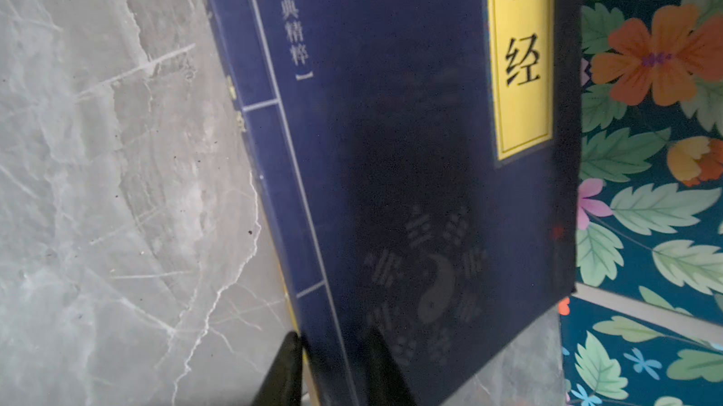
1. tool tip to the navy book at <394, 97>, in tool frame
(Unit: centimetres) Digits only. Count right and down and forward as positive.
[2.1, -6.5, 3.3]
